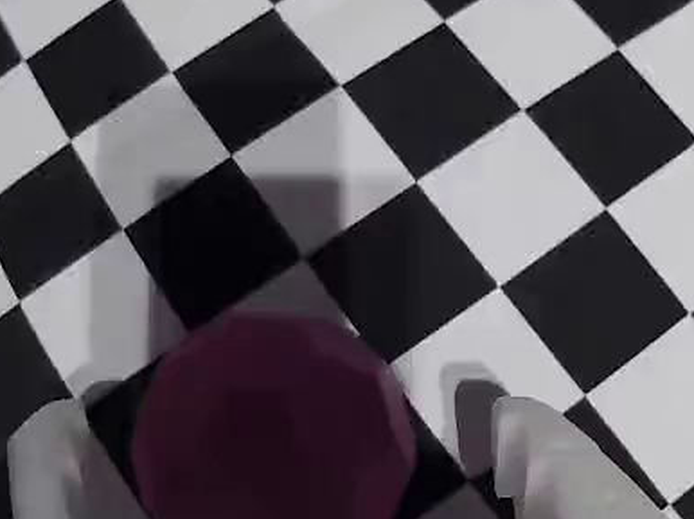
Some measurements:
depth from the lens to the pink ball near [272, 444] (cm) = 10.8
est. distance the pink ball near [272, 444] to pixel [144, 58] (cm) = 8.0
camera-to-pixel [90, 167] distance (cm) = 15.4
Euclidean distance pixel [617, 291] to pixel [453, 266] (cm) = 2.4
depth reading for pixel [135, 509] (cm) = 13.6
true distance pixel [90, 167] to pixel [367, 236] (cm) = 4.7
